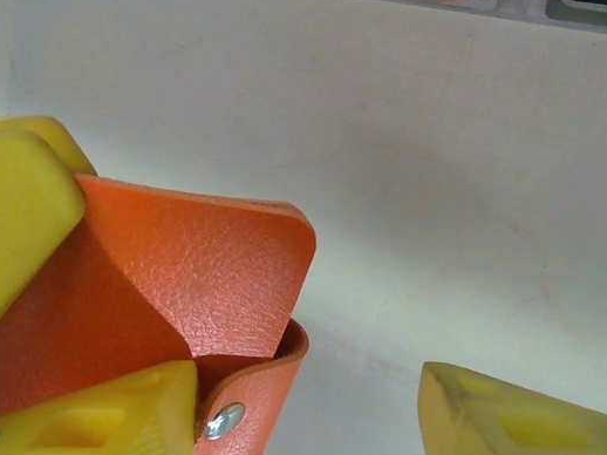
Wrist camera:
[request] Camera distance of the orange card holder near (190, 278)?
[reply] 0.078 m
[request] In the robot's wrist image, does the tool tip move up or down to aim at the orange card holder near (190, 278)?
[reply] up
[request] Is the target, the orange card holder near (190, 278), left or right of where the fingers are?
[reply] left
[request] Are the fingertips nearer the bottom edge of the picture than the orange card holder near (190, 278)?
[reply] yes
